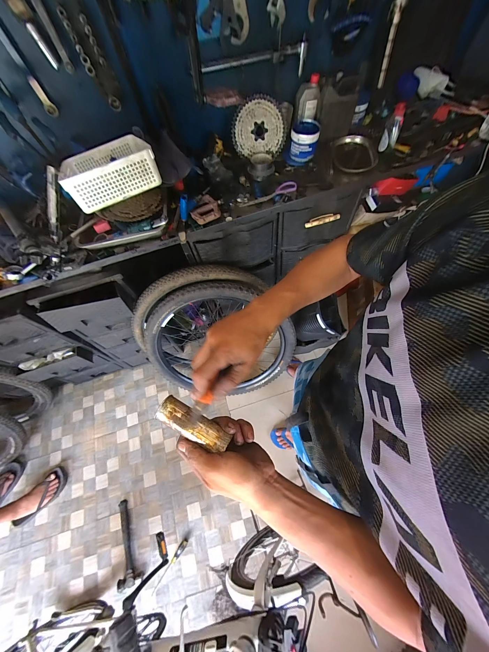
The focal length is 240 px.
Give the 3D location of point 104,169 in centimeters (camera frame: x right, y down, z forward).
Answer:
(-34.8, -38.9, 58.9)

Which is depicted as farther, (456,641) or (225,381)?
(225,381)

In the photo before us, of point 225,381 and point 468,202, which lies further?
point 225,381

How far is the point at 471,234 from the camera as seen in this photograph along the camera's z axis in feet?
0.612

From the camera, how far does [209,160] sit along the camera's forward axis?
0.908 m

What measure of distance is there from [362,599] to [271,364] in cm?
101.9

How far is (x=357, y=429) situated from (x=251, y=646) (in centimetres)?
68.7

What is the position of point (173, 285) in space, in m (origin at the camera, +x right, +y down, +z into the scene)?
(-0.283, -0.162, 0.943)

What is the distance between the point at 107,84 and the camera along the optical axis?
71.7 centimetres

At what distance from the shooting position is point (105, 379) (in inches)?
59.88

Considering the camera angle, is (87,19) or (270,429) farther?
(270,429)

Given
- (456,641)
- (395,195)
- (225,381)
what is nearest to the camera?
(456,641)

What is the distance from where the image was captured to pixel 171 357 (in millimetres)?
1281

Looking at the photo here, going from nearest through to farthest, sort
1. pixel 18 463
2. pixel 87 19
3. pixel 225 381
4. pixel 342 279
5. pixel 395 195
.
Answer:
pixel 225 381 < pixel 342 279 < pixel 87 19 < pixel 395 195 < pixel 18 463

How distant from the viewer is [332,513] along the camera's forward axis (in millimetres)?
303

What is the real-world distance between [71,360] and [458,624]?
1.427m

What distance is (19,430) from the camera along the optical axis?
1200 mm

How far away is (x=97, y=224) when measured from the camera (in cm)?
75.7

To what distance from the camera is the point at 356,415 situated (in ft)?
0.967

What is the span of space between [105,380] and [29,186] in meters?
1.086

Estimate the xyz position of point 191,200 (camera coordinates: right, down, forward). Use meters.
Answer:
(-0.179, -0.421, 0.795)

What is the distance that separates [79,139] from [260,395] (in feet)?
4.459

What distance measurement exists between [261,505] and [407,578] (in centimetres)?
14.2
